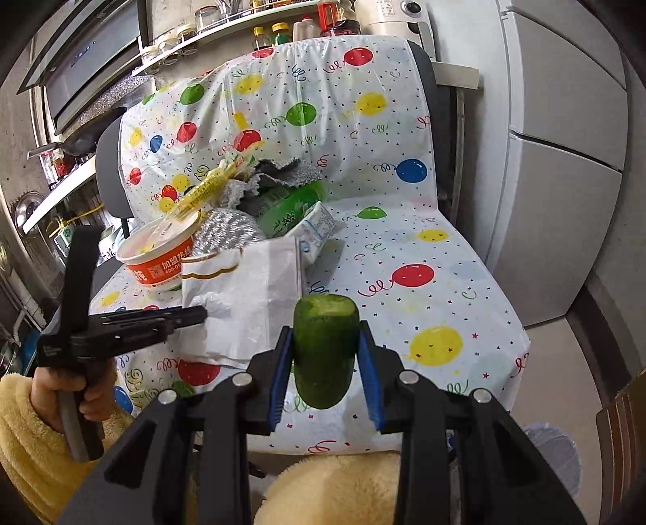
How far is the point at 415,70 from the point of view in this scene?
0.294 m

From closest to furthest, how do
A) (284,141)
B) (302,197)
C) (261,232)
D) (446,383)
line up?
(446,383), (261,232), (302,197), (284,141)

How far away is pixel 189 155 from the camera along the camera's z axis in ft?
1.251

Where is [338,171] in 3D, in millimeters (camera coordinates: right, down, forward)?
(28, -176, 412)

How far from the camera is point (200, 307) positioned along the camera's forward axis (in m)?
0.245

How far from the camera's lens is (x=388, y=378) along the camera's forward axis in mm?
80

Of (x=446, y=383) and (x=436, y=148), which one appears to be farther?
(x=436, y=148)

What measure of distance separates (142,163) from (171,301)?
356mm

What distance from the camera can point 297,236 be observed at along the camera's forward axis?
0.269 meters

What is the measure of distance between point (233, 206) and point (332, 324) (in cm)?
22.0

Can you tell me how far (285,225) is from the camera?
33.2cm

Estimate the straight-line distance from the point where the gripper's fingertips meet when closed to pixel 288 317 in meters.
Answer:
0.115

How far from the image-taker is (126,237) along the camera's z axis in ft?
1.726

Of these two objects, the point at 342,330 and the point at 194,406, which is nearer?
the point at 194,406

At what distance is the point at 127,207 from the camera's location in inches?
18.49

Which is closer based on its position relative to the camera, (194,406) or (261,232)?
(194,406)

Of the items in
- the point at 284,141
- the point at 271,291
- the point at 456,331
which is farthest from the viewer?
the point at 284,141

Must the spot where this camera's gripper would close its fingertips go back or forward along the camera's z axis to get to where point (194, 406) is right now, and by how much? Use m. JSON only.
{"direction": "back", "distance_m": 0.061}

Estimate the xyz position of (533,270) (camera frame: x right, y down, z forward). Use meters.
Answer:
(0.549, -0.006, 0.473)

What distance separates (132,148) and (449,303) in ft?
2.180

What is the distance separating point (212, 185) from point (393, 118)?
0.987ft

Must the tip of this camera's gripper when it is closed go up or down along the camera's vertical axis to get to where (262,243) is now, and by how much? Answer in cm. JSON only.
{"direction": "up", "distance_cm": 6.8}

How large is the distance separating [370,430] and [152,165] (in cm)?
58.0

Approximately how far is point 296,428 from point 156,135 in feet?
1.822

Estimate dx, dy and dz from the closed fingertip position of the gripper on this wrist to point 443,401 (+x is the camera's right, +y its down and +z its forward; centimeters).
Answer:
(3.7, 0.4, -6.5)

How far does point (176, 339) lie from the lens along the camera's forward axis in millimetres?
234

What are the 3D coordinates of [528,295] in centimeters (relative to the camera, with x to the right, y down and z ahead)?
(59.1, 6.7, 53.2)
